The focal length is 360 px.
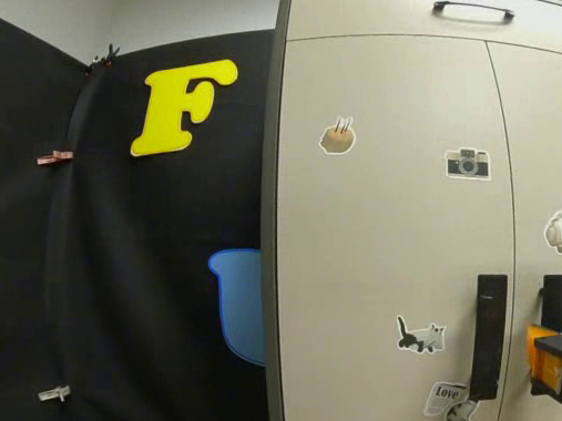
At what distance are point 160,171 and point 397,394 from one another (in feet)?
2.64

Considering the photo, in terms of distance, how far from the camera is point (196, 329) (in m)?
0.80

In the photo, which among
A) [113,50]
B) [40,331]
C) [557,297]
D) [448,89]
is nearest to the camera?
[557,297]

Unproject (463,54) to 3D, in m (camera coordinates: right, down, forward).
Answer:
(0.210, -0.235, 0.363)

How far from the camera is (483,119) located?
1.124 feet

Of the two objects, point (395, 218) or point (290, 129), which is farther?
point (290, 129)

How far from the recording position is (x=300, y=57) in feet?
1.35

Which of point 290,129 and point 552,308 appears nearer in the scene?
point 552,308

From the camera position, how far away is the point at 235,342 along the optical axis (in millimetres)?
776

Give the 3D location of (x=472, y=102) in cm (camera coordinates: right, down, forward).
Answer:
(20.8, -15.2, 34.9)

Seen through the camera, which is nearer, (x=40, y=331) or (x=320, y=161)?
(x=320, y=161)

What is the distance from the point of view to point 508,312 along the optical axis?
0.975 feet

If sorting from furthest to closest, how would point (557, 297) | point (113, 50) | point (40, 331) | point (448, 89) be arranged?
1. point (113, 50)
2. point (40, 331)
3. point (448, 89)
4. point (557, 297)

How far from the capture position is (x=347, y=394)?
0.33 metres

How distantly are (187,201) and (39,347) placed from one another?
606 millimetres

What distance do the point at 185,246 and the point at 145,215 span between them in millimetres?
151

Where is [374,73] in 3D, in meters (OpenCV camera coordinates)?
(0.100, -0.189, 0.383)

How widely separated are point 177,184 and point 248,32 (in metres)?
0.56

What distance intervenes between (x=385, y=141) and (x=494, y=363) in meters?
0.28

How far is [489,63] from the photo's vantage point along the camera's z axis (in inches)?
13.90

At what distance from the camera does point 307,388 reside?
0.34m

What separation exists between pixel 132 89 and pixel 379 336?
3.381 ft

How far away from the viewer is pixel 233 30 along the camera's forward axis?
0.97 metres
